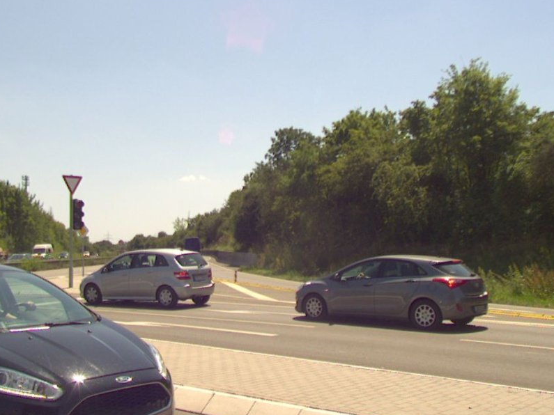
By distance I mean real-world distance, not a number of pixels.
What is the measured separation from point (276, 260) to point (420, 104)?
1502 centimetres

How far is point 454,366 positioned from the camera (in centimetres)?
928

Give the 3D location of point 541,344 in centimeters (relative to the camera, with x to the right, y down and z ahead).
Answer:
(424, 217, 1175)

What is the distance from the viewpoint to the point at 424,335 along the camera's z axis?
12659 mm

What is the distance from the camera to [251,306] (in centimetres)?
1956

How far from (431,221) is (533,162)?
25.6 feet

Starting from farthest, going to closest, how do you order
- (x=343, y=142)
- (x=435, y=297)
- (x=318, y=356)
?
(x=343, y=142)
(x=435, y=297)
(x=318, y=356)

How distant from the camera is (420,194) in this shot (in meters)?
36.2

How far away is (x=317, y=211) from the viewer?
44.8m

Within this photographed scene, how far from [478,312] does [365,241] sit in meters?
27.8

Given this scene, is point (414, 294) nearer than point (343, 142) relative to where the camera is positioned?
Yes

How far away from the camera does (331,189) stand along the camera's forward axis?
45156 mm

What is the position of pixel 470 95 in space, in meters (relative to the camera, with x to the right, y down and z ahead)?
(9.24, -5.22, 35.34)

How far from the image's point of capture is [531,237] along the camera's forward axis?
31.6 meters

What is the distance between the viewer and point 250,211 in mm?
57580

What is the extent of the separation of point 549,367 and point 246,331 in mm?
5574

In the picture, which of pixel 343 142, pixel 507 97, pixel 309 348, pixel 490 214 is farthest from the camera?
pixel 343 142

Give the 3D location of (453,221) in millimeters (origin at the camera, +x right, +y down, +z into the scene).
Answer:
(8465, 686, 35101)

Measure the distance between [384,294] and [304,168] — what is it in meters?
31.4

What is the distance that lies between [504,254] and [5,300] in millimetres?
28632

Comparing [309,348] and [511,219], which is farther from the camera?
[511,219]

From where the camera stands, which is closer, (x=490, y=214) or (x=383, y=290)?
(x=383, y=290)

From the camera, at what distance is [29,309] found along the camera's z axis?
576 cm
